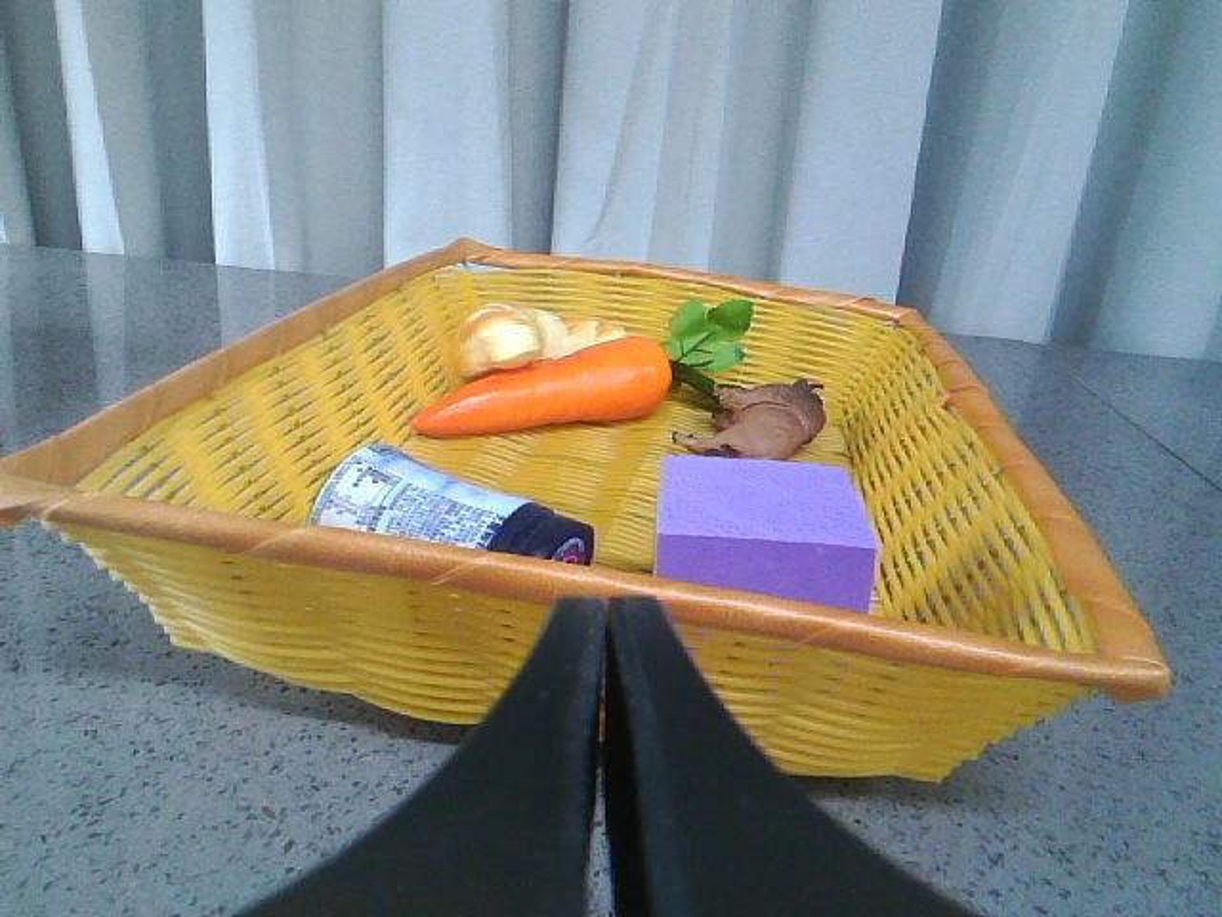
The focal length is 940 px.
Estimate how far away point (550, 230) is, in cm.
78.6
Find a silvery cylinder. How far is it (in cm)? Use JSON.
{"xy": [443, 509], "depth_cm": 28.6}
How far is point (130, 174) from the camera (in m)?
0.742
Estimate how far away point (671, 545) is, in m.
0.264
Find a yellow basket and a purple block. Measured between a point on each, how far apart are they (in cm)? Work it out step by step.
Yellow basket: at (287, 547), depth ≈ 22.1 cm
Purple block: at (770, 530), depth ≈ 26.6 cm
Gap across the image ≈ 12.1 cm
Depth gap = 26.6 − 22.1 = 4.5 cm
Total distance = √(gap across the image² + depth gap²) = √(12.1² + 4.5²) = 12.9 cm
